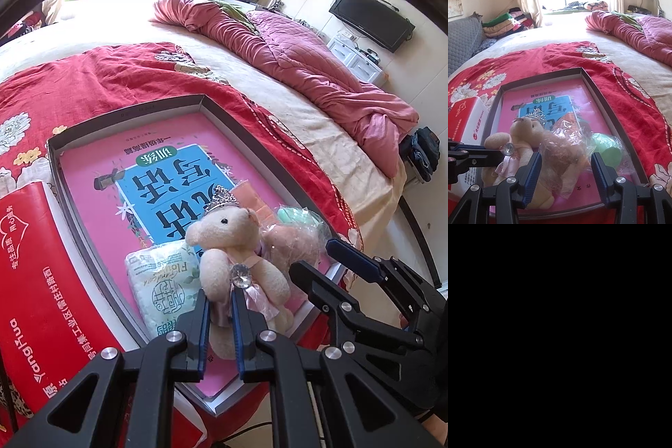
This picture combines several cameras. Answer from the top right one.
Of point (637, 164) and the box at pixel (540, 75), which lies nearer to the camera?

Point (637, 164).

Give the depth of the bear at pixel (526, 129) relative to the camera. Answer in centimetres.

15.3 centimetres.

Distance of point (540, 161) from the lens? Answer in centimetres.

10.7 centimetres.

Along the camera's optical axis, how much farther is point (562, 52) than point (619, 148)? Answer in centimetres.

35.4 centimetres.

Am I right that point (483, 73) is closer to the camera than point (550, 117), or not?

No.

